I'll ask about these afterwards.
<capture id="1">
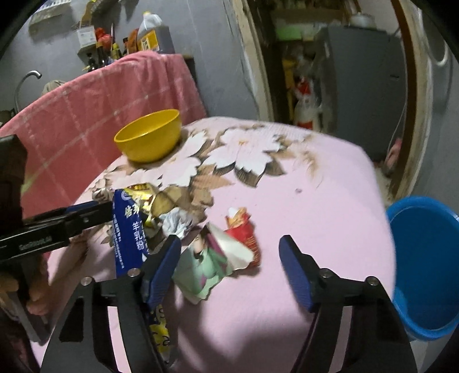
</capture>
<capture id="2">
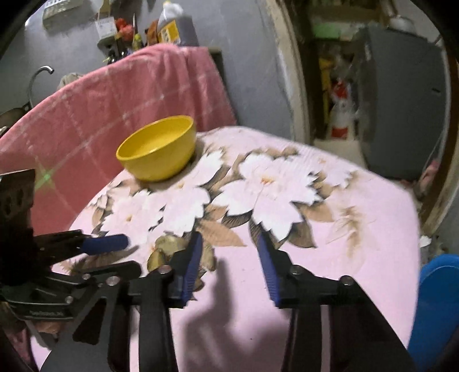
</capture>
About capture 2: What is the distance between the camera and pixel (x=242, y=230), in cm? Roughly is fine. 16 centimeters
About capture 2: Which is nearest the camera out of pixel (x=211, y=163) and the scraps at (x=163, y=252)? The scraps at (x=163, y=252)
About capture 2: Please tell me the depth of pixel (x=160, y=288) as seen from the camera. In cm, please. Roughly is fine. 6 centimeters
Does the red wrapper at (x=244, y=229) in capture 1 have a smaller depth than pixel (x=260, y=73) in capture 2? Yes
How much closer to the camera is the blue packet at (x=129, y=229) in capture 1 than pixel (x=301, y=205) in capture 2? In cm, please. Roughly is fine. 3 centimeters
